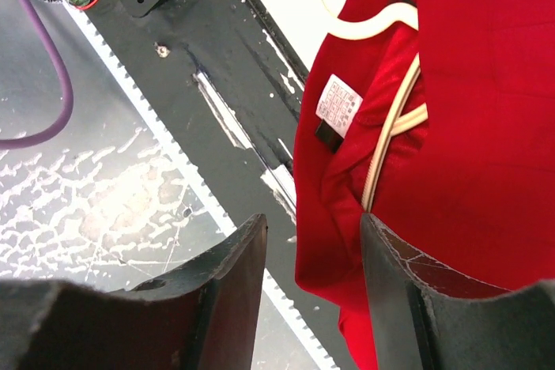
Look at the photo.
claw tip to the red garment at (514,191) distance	13.1 centimeters
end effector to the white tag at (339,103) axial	10.4 centimeters
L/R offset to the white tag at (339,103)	right: 1.7 centimeters
